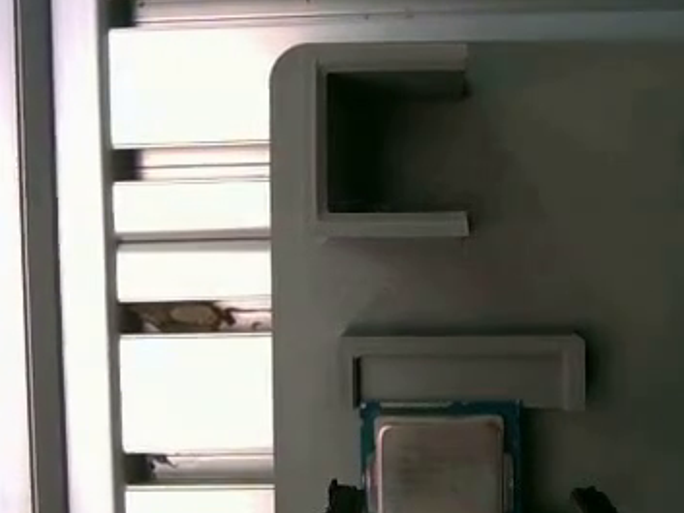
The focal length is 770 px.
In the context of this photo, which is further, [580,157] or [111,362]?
[111,362]

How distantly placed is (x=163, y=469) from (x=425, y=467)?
0.073 m

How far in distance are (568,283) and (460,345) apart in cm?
3.2

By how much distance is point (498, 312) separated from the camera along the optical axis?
0.187m

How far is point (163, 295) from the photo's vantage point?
206 millimetres

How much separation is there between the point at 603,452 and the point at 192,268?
0.114 meters

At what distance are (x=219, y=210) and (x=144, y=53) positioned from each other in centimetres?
4.5

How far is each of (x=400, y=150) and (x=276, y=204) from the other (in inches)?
1.33

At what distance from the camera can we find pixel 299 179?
191mm

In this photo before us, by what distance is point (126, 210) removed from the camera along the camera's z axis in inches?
8.10

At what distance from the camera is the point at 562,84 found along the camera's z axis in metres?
0.182

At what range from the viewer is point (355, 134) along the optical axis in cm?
18.3

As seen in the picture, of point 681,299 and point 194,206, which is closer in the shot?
point 681,299

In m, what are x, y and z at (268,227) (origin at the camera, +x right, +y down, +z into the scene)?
(-0.019, -0.008, 0.201)

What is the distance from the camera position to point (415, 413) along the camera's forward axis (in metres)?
0.181

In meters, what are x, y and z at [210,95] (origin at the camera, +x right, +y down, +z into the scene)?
(-0.034, -0.042, 0.200)

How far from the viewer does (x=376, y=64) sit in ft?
0.507

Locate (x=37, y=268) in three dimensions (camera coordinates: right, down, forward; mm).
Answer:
(-79, 3, 209)

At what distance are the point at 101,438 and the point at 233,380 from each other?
0.127 ft

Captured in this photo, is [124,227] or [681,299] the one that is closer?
[681,299]

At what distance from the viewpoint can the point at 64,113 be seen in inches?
8.09
